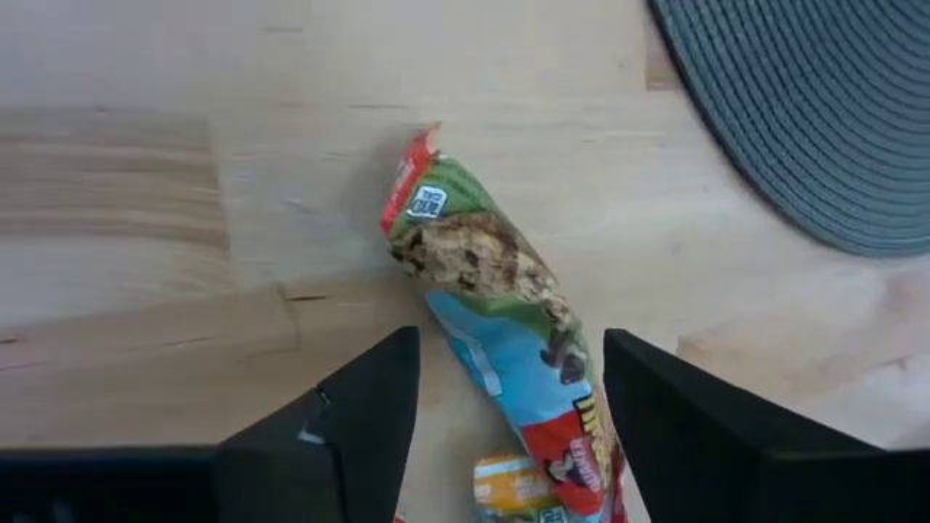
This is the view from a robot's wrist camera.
Prompt: Could you tell me the side and height adjustment to line the gripper up with the red label seen at [417, 157]? No need to be exact. Answer in a sentence.
Response: For the TCP to aim directly at the red label seen at [417, 157], the required in-plane correction is 2 cm left and 4 cm up.

Prompt: If the gripper moves 1 cm in the direction it points, is it still short of the red label seen at [417, 157], or not?
Response: Yes.

